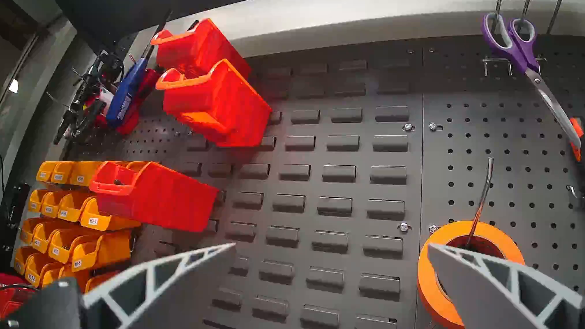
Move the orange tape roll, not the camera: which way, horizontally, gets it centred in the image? Left.
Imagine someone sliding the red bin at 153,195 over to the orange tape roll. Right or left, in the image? Right.
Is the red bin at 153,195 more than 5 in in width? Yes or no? No.
